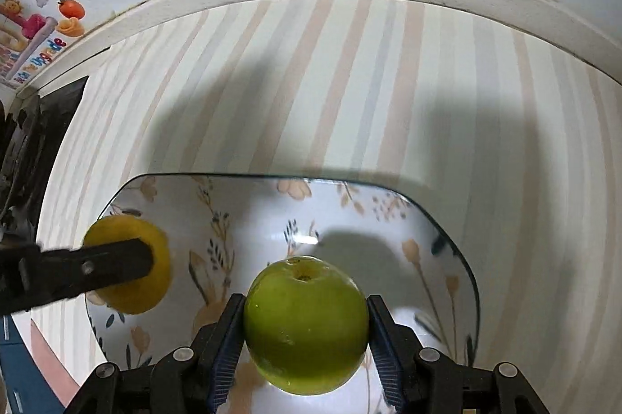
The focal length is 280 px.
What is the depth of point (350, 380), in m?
0.138
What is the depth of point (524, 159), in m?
0.133
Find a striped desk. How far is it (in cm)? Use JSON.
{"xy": [352, 82], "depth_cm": 17.2}
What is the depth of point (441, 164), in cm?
14.9
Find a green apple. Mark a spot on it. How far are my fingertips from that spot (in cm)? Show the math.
Where the fingertips would meet: at (307, 307), depth ~ 12.9 cm
Green apple: at (306, 326), depth ~ 8.9 cm
Ahead = object depth - fingertip depth = 8.9 - 12.9 = -4.0 cm
Right of the fingertips ~ -0.1 cm
Down from the fingertips ~ -0.5 cm
Total distance = sqrt(ahead**2 + right**2 + down**2) = sqrt((-4.0)**2 + (-0.1)**2 + (-0.5)**2) = 4.0 cm
